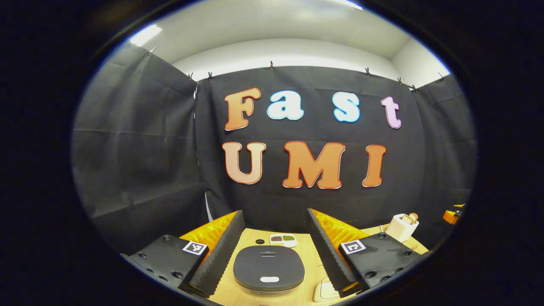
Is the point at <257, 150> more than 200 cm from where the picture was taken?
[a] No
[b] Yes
[a] No
